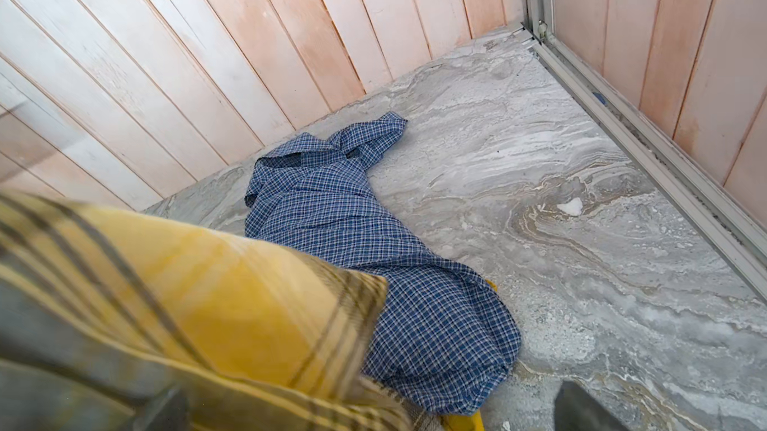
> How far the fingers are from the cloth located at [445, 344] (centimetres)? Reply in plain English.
Approximately 20.9 cm.
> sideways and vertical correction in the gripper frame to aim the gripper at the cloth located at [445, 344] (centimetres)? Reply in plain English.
Shift 6.1 cm to the right and 14.0 cm down.
